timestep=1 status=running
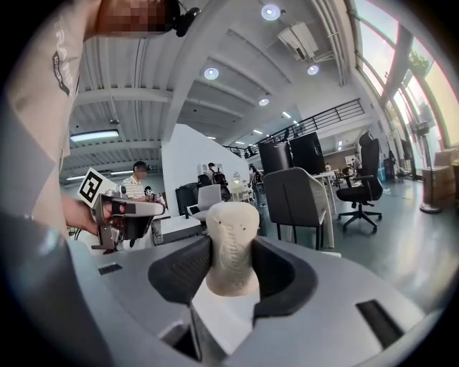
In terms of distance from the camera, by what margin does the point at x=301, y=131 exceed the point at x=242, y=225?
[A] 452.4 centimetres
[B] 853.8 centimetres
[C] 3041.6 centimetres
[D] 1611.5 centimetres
[A]

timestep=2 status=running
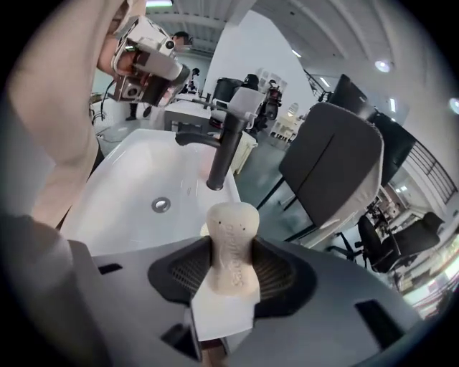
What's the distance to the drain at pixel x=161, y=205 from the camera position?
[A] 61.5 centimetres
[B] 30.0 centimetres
[B]

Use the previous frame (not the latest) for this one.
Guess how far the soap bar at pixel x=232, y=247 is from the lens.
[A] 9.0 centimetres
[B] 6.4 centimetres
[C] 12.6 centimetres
[A]

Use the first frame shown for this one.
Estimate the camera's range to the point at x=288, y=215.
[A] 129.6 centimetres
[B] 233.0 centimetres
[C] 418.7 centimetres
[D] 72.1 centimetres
[D]

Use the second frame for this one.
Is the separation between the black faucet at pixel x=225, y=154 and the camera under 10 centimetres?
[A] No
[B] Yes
[A]

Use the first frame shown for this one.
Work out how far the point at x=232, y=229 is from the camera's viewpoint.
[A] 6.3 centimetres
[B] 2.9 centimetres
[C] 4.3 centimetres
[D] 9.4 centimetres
[D]

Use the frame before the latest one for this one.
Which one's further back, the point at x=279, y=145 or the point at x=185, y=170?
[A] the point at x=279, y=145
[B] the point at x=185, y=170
[B]

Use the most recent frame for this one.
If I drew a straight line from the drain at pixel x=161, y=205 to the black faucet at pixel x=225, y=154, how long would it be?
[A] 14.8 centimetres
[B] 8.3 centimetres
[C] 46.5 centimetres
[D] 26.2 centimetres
[D]

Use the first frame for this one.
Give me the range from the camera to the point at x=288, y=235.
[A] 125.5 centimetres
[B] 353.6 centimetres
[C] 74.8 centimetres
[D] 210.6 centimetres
[A]

